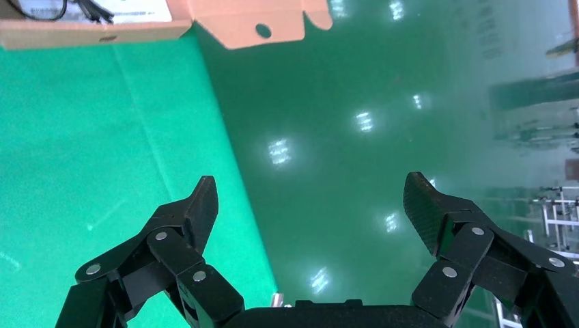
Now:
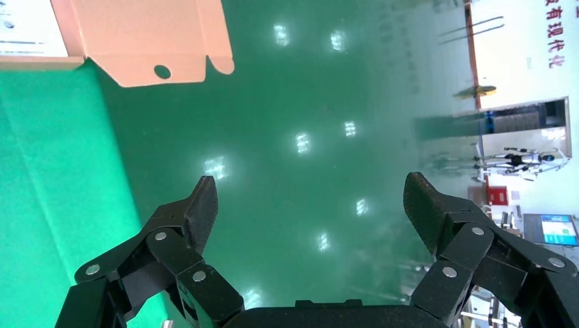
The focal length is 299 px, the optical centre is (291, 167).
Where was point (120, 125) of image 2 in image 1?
[223, 94]
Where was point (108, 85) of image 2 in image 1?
[212, 51]
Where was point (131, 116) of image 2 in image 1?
[233, 84]
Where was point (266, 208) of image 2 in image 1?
[362, 180]
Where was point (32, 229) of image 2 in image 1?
[156, 199]
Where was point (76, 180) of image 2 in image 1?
[189, 151]
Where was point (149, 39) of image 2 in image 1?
out of view
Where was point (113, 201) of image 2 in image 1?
[221, 172]
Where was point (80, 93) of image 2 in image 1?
[186, 62]
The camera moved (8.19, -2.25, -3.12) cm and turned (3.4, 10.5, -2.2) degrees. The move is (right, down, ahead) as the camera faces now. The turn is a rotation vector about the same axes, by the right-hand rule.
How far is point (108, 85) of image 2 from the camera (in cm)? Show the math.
In image 1: (212, 51)
Lens distortion: small
With the camera's turn undone = (212, 51) rotated by (-3.4, -10.5, 2.2) degrees = (157, 60)
Disparity in x = 157 - 108 = 49 px
Pixels from centre = 157 - 291 = -134 px
Depth = (focal length * move right - pixels from centre * move ahead) / disparity = (299 * 8.19 - (-134) * (-3.12)) / 49 = (2448.81 - 418.08) / 49 = 2030.73 / 49 = 41.4 cm
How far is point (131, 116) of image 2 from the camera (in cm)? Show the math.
In image 1: (233, 84)
Lens distortion: small
With the camera's turn undone = (233, 84) rotated by (-3.4, -10.5, 2.2) degrees = (178, 96)
Disparity in x = 178 - 131 = 47 px
Pixels from centre = 178 - 291 = -113 px
Depth = (focal length * move right - pixels from centre * move ahead) / disparity = (299 * 8.19 - (-113) * (-3.12)) / 47 = (2448.81 - 352.56) / 47 = 2096.25 / 47 = 44.6 cm
